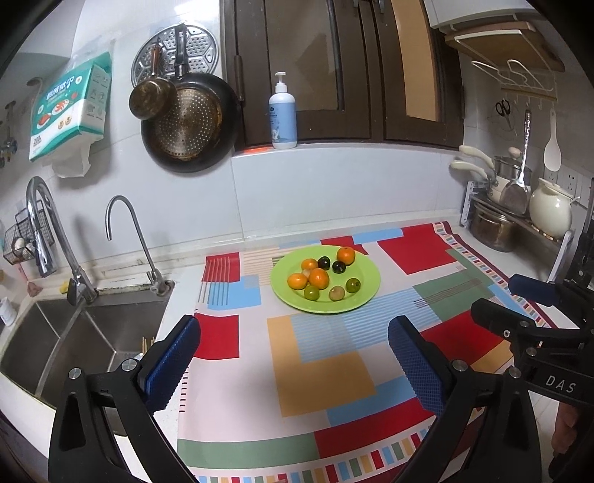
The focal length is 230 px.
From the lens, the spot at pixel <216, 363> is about 11.9 inches away.
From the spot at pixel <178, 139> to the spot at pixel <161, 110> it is 3.0 inches.
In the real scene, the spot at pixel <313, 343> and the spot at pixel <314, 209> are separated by 13.2 inches, point to point.
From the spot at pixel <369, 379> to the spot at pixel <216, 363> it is 8.8 inches.
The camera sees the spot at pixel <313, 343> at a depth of 13.1 inches.
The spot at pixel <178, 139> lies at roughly 14.8 inches from the camera.
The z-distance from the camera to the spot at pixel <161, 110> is 12.6 inches.
